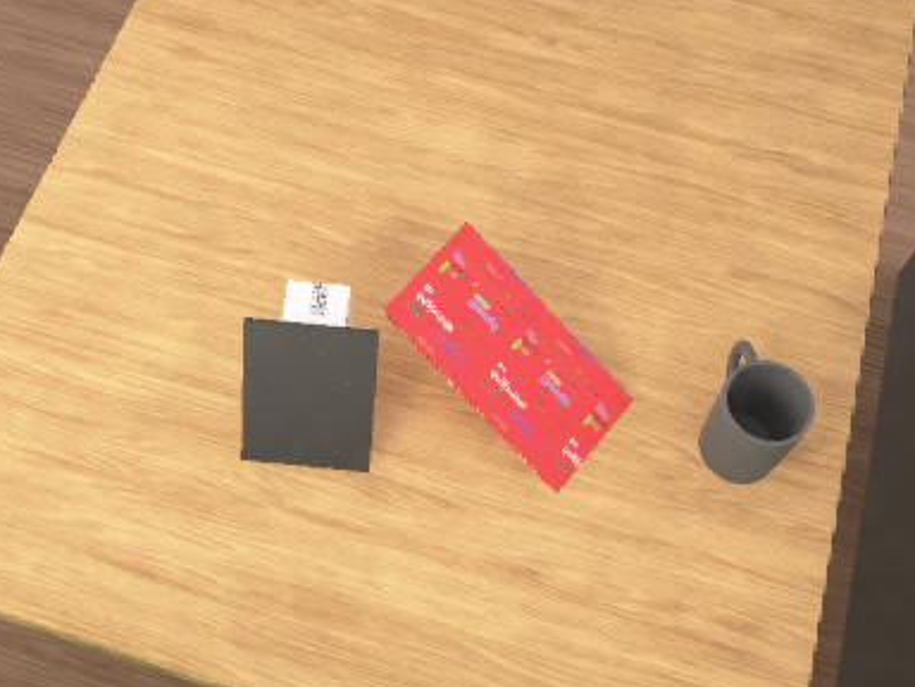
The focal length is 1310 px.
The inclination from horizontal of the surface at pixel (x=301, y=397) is 56°.
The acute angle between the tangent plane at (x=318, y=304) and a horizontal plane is 0°.
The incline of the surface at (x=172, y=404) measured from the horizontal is 0°.
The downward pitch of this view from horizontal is 64°.
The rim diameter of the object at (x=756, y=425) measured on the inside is 66 mm.
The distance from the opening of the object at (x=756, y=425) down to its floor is 95 mm.
